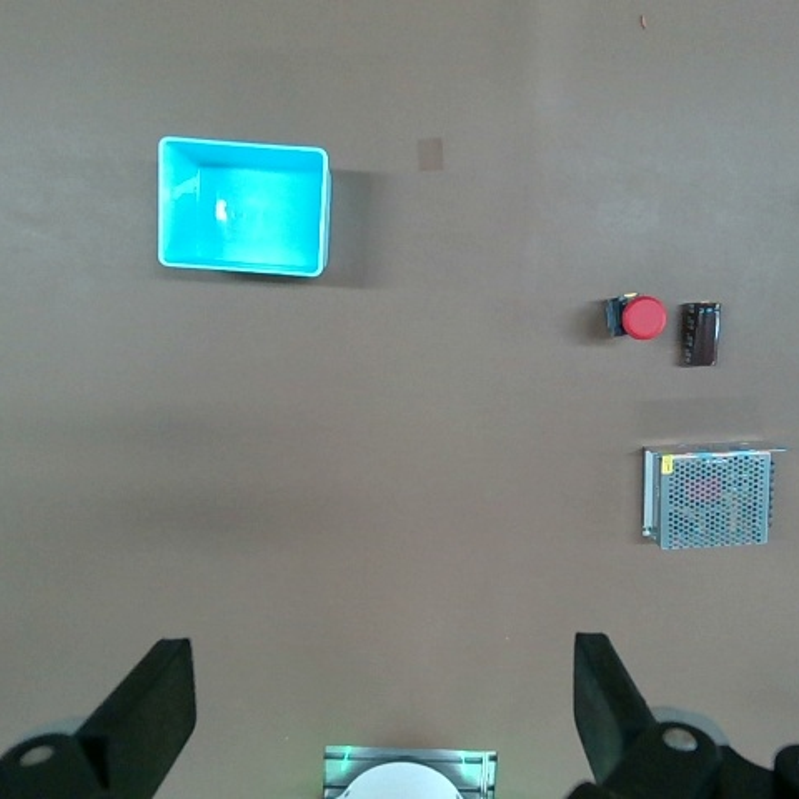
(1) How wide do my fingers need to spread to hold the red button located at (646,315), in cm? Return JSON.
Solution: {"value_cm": 3.8}
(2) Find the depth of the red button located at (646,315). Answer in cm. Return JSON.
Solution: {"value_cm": 56.5}
